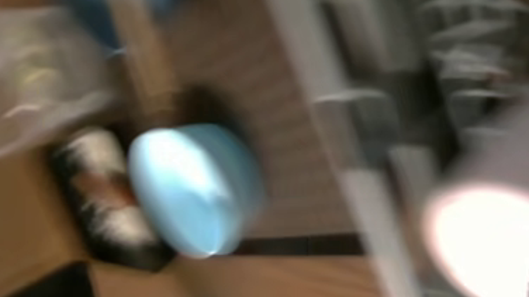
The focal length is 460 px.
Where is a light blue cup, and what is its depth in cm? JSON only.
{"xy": [220, 182], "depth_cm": 35.6}
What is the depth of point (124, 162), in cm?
55.5
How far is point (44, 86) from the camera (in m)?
0.55
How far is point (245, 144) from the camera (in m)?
0.39
